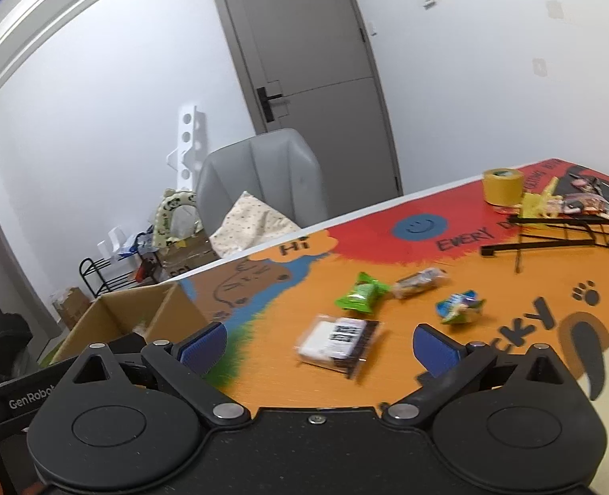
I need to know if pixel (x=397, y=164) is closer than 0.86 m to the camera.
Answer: no
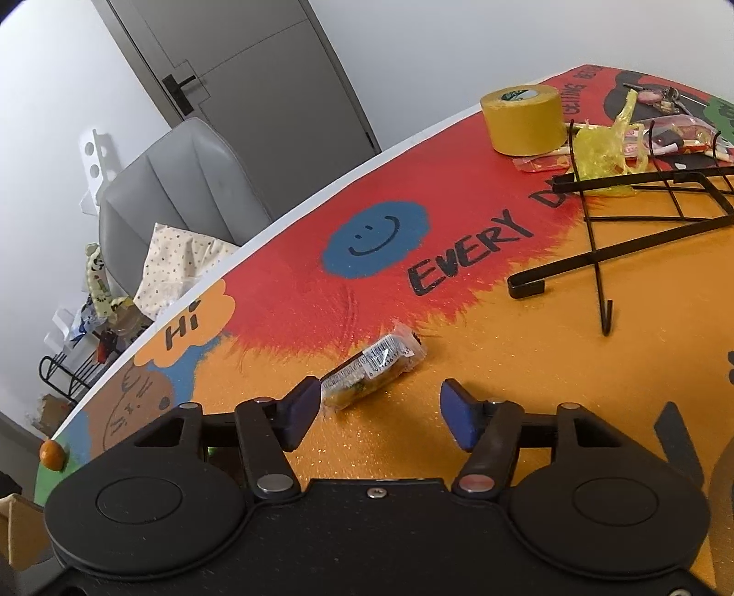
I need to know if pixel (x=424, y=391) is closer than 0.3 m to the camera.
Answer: yes
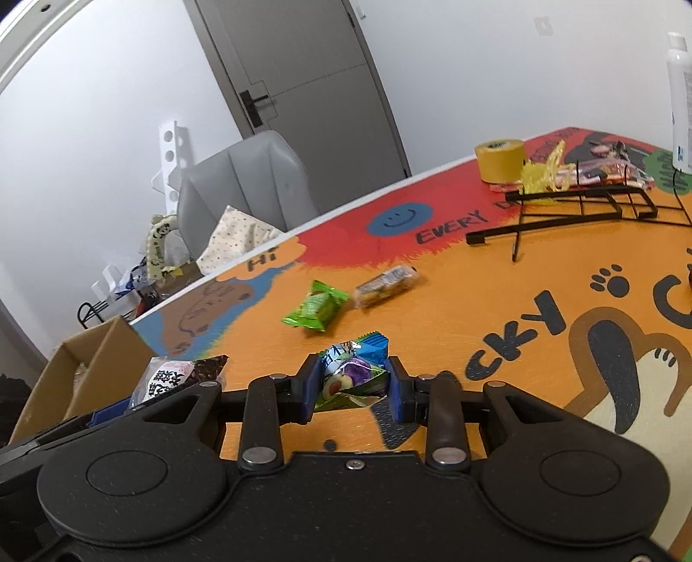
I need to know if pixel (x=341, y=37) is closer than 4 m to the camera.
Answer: yes
